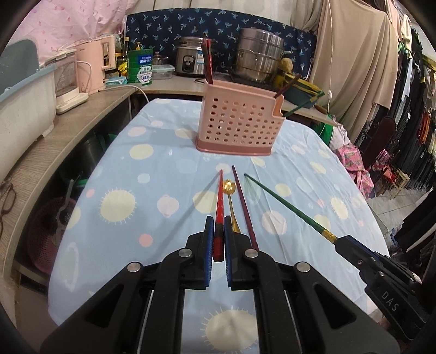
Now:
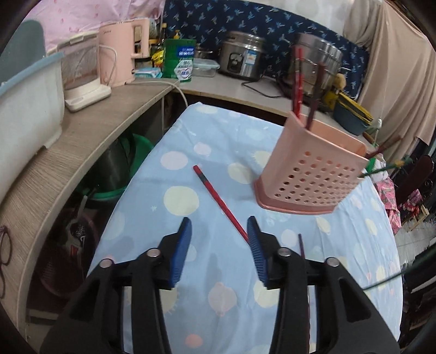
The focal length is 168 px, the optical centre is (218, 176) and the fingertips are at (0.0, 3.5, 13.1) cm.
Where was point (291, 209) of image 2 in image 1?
[226, 151]
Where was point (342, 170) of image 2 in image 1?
[251, 108]
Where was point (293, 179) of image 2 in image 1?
[214, 121]
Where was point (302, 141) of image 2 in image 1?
[209, 93]
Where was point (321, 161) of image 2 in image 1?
[229, 103]
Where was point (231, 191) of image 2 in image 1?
[176, 142]
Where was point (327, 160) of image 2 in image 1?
[233, 102]
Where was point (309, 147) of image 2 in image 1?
[215, 95]
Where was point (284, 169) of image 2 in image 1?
[205, 116]
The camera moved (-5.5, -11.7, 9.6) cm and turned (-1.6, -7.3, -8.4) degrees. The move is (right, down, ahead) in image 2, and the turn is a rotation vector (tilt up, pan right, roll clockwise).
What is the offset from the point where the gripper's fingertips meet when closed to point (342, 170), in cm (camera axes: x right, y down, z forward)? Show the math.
Match in image 1: (251, 108)
Lens distortion: too large to triangulate
Depth by eye ~ 19.0 cm
Right of the camera ~ 17.5 cm
Down from the camera ~ -0.9 cm
From the fingertips = (right, down, depth) - fingertips = (17.5, -0.9, 19.0) - (0.0, 3.5, 13.1) = (17.5, -4.4, 5.9) cm
Between the fingers? no
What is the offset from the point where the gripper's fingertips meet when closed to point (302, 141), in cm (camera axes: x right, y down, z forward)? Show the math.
Match in image 1: (209, 93)
Lens distortion: too large to triangulate
Depth by eye ~ 17.2 cm
Right of the camera ~ 9.7 cm
Down from the camera ~ -4.0 cm
From the fingertips = (right, down, depth) - fingertips = (9.7, -4.0, 17.2) - (0.0, 3.5, 13.1) = (9.7, -7.5, 4.1) cm
Between the fingers? no
